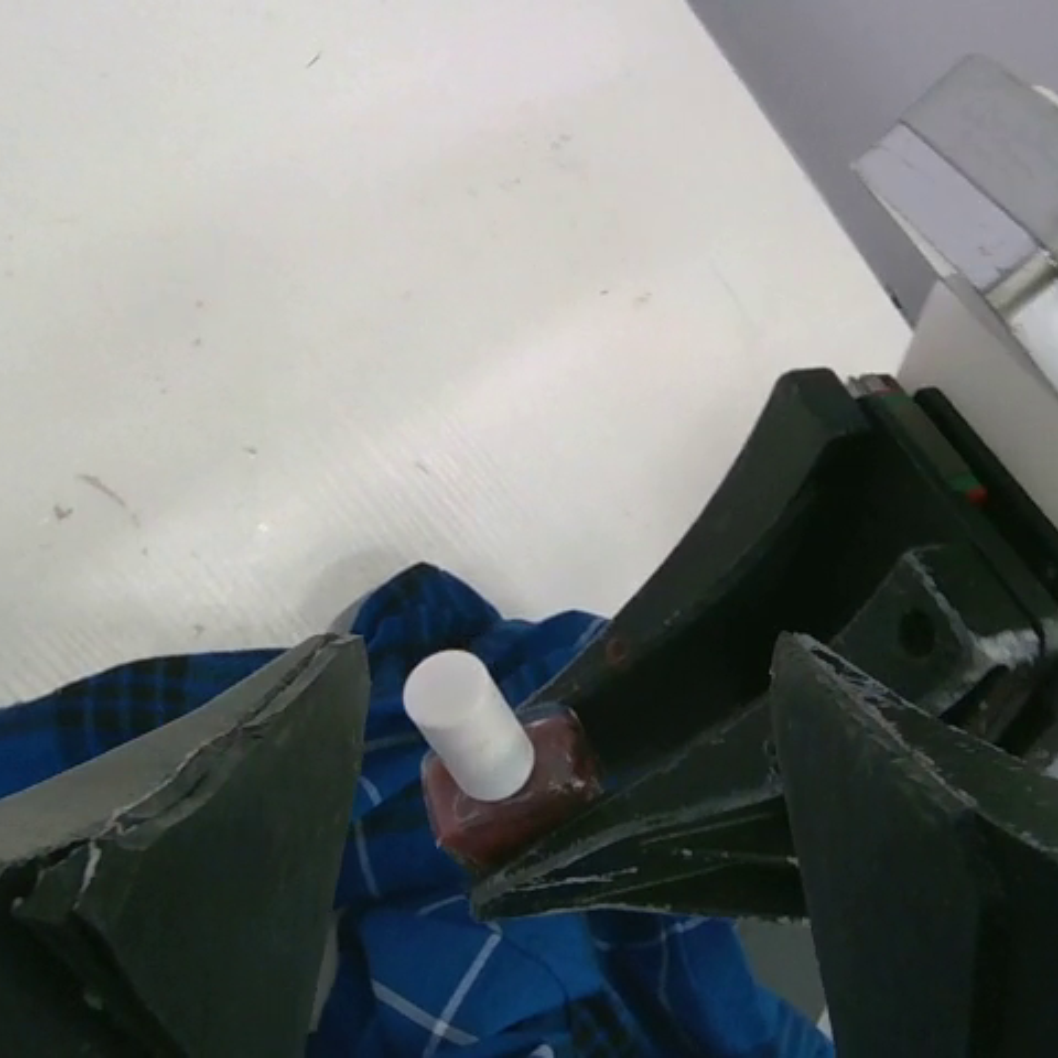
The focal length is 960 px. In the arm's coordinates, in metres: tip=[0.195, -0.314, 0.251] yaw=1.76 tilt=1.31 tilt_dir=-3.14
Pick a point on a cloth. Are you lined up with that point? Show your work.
Cloth: at (607, 981)
Going straight down, the gripper lands at: (495, 682)
Offset right in the image ≈ 0.127 m
Offset up in the image ≈ -0.060 m
Image right, in the arm's axes = (cos(yaw), sin(yaw)) = (cos(1.76), sin(1.76)) = (-0.188, 0.982)
Image up, in the arm's axes = (-sin(yaw), cos(yaw)) = (-0.982, -0.188)
Move = offset right × image right + offset up × image up = 0.127 × (-0.188, 0.982) + (-0.060) × (-0.982, -0.188) = (0.035, 0.136) m
Goal = tip + move = (0.195, -0.314) + (0.035, 0.136) = (0.230, -0.178) m
Distance to move = √(0.035² + 0.136²) = 0.140 m
Lined up (within 0.02 m)? 0.140 ≥ 0.02, so no
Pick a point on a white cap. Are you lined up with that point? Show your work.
White cap: at (457, 706)
Going straight down, the gripper lands at: (495, 682)
Offset right in the image ≈ -0.006 m
Offset up in the image ≈ -0.005 m
Image right, in the arm's axes = (cos(yaw), sin(yaw)) = (cos(1.76), sin(1.76)) = (-0.188, 0.982)
Image up, in the arm's axes = (-sin(yaw), cos(yaw)) = (-0.982, -0.188)
Move = offset right × image right + offset up × image up = -0.006 × (-0.188, 0.982) + (-0.005) × (-0.982, -0.188) = (0.006, -0.005) m
Goal = tip + move = (0.195, -0.314) + (0.006, -0.005) = (0.201, -0.319) m
Distance to move = √(0.006² + (-0.005)²) = 0.008 m
Lined up (within 0.02 m)? 0.008 < 0.02, so yes
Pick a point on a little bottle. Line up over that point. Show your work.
Little bottle: at (508, 770)
Going straight down, the gripper lands at: (495, 682)
Offset right in the image ≈ 0.011 m
Offset up in the image ≈ -0.013 m
Image right, in the arm's axes = (cos(yaw), sin(yaw)) = (cos(1.76), sin(1.76)) = (-0.188, 0.982)
Image up, in the arm's axes = (-sin(yaw), cos(yaw)) = (-0.982, -0.188)
Move = offset right × image right + offset up × image up = 0.011 × (-0.188, 0.982) + (-0.013) × (-0.982, -0.188) = (0.011, 0.013) m
Goal = tip + move = (0.195, -0.314) + (0.011, 0.013) = (0.206, -0.301) m
Distance to move = √(0.011² + 0.013²) = 0.017 m
Lined up before moving (within 0.02 m)? 0.017 < 0.02, so yes
